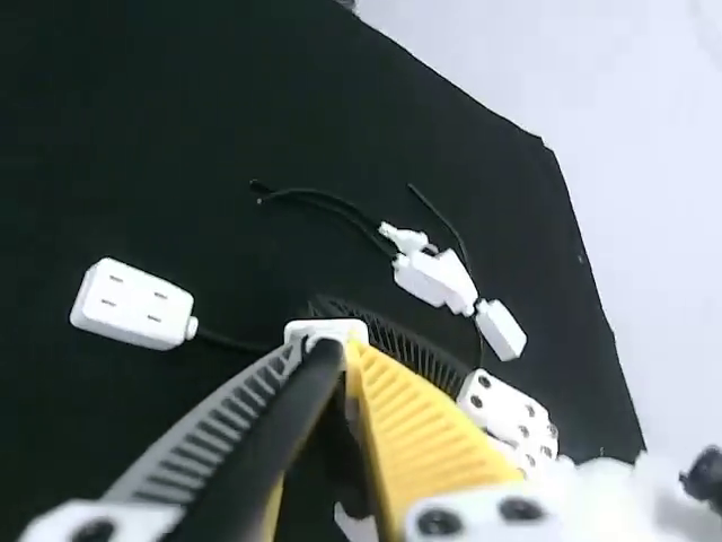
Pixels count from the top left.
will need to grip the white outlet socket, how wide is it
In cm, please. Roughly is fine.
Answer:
3 centimetres
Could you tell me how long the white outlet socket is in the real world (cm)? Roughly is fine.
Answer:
6 centimetres
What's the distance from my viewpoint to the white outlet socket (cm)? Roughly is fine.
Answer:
24 centimetres
